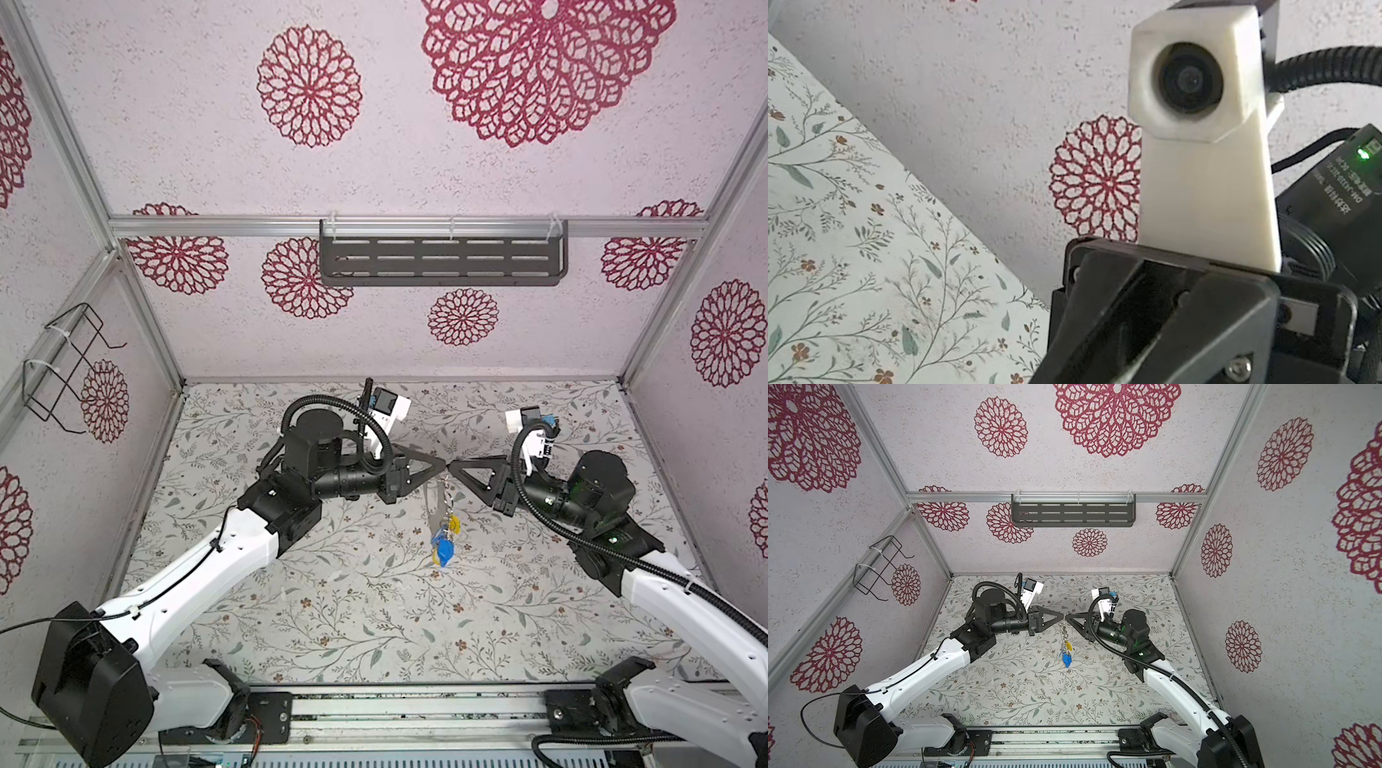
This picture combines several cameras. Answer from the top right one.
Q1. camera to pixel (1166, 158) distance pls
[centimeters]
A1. Approximately 16.8 centimeters

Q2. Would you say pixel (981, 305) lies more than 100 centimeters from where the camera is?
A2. No

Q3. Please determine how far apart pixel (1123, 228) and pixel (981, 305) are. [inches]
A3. Approximately 8.8 inches

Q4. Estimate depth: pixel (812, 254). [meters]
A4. Approximately 0.496 meters

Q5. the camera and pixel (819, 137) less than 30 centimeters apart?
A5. No

